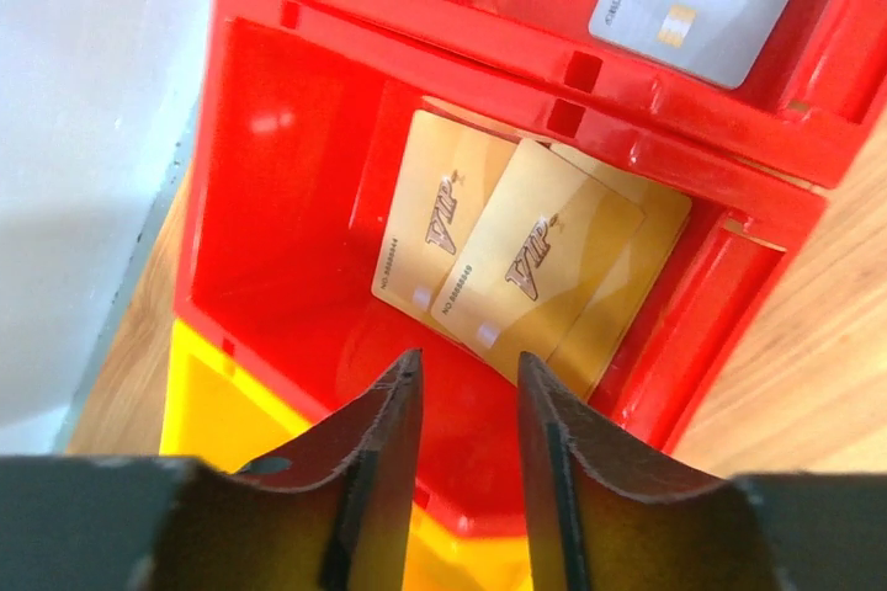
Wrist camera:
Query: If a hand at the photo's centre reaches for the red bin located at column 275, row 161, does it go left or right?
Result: Left
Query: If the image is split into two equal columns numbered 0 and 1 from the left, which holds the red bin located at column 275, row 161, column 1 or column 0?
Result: Column 0
